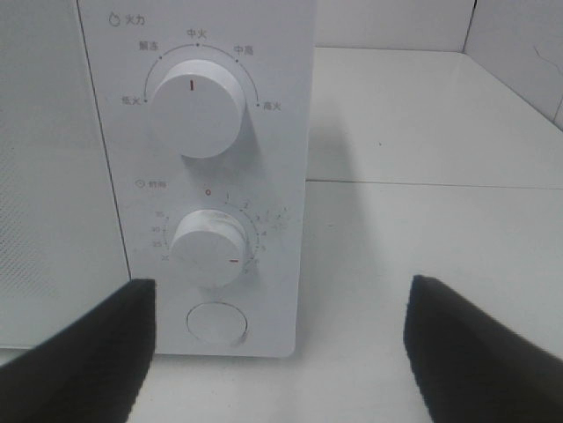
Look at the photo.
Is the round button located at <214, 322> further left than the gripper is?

Yes.

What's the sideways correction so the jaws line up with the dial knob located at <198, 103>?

1.2 inches left.

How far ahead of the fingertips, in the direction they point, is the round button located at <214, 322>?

Approximately 4.5 inches.

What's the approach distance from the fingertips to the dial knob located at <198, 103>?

Approximately 2.9 inches.

